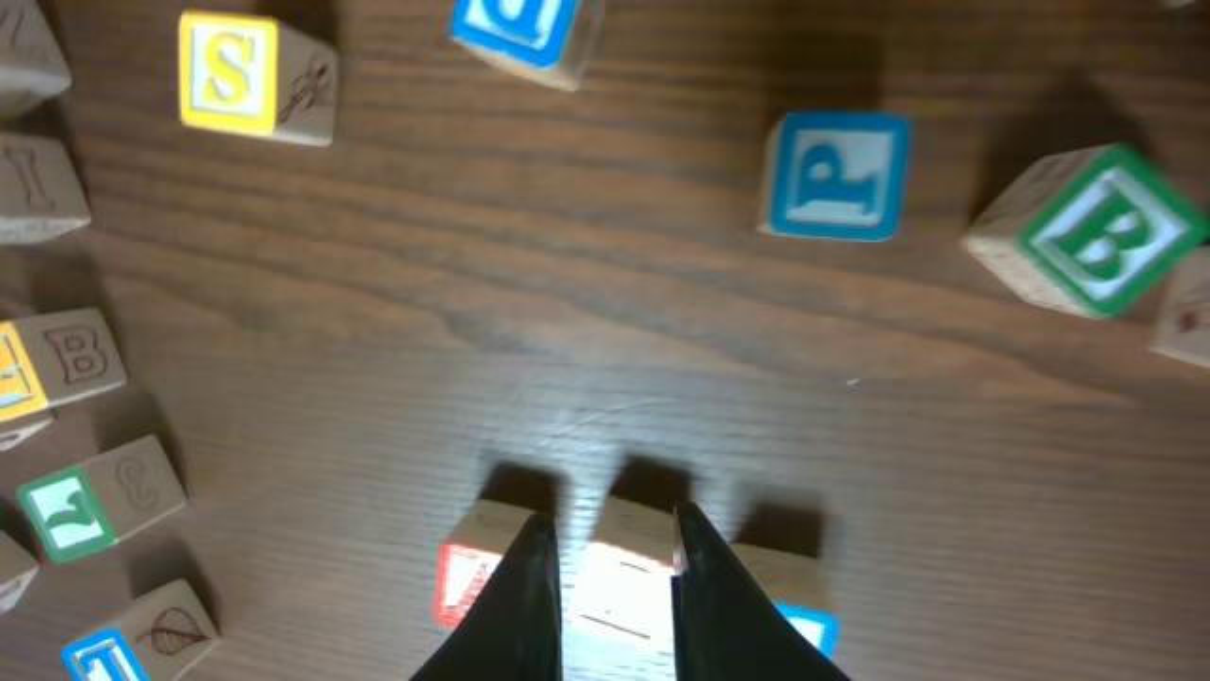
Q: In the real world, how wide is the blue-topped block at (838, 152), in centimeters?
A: To fit around the blue-topped block at (838, 152), the fingers should spread 3.2 cm.
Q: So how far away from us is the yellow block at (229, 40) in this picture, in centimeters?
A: The distance between the lens and the yellow block at (229, 40) is 16.5 cm.
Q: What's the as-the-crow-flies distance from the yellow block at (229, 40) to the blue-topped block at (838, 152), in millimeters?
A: Between the yellow block at (229, 40) and the blue-topped block at (838, 152), the distance is 163 mm.
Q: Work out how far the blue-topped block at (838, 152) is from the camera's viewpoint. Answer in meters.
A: Looking through the camera, the blue-topped block at (838, 152) is about 0.147 m away.
